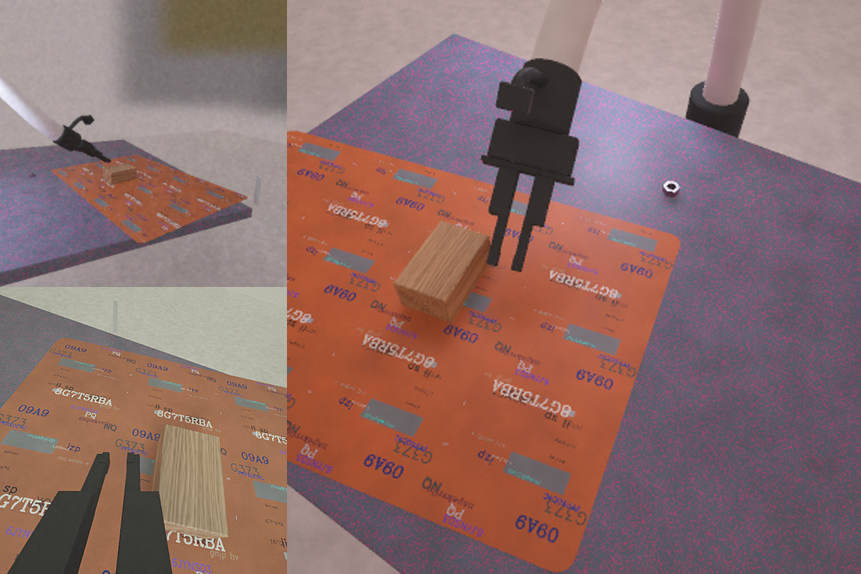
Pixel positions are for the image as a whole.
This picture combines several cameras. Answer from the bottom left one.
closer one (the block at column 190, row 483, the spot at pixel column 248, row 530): the block at column 190, row 483
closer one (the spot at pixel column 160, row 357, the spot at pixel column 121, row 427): the spot at pixel column 121, row 427
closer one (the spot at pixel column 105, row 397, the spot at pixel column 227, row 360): the spot at pixel column 105, row 397
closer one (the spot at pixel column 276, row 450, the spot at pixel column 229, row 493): the spot at pixel column 229, row 493
